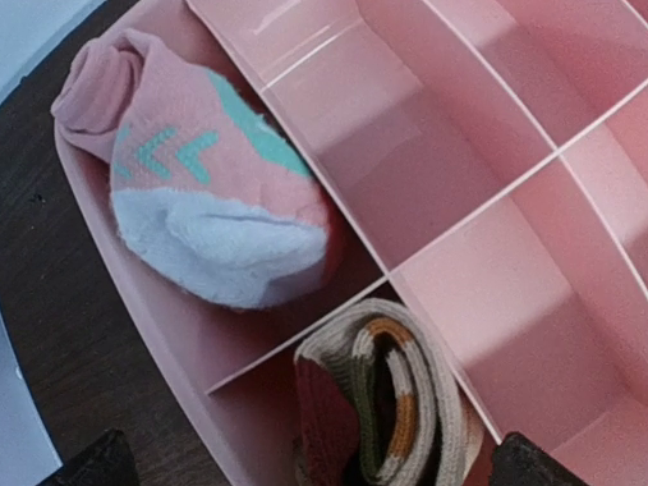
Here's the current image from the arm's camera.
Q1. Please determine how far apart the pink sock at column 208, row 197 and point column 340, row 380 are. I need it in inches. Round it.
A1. about 2 in

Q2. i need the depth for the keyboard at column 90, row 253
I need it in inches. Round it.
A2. I can't see the keyboard here.

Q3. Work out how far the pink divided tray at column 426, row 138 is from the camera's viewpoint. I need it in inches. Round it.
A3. about 7 in

